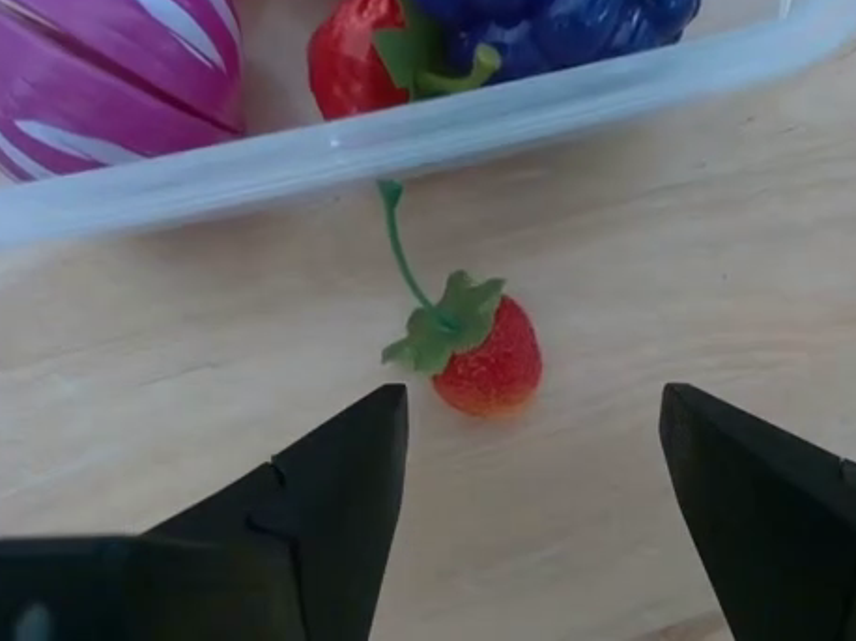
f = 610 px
Operator: The gripper must shift which way to line up with the magenta striped ball at (x=98, y=58), left or right?
Robot: left
Operator: Fingertips: closer than 0.009m to the small red strawberry at (x=485, y=354)? Answer yes or no.
Robot: No
Operator: Give the depth of the magenta striped ball at (x=98, y=58) relative to the camera. I need it in m. Leave out the unit.
Robot: 0.094
